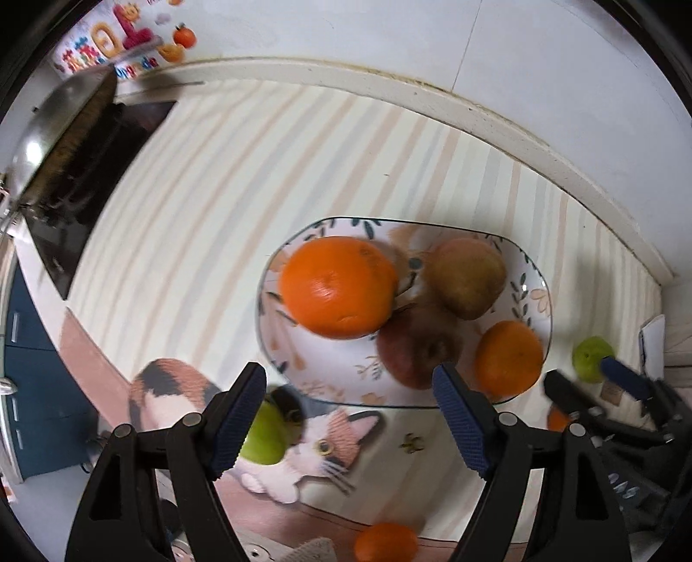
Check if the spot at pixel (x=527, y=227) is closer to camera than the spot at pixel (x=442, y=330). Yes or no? no
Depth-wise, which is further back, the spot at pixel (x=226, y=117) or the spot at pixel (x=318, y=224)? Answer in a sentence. The spot at pixel (x=226, y=117) lies farther out.
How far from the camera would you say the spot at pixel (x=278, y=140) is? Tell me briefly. 11.0 in or so.
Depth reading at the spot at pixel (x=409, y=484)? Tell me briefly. Roughly 8.1 in.
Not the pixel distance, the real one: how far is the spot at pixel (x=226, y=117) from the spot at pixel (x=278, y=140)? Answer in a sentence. It's about 4.5 in.
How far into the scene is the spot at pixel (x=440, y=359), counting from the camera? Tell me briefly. Approximately 6.6 in.
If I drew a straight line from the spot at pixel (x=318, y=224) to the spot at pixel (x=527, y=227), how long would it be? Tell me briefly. Just about 9.4 in.
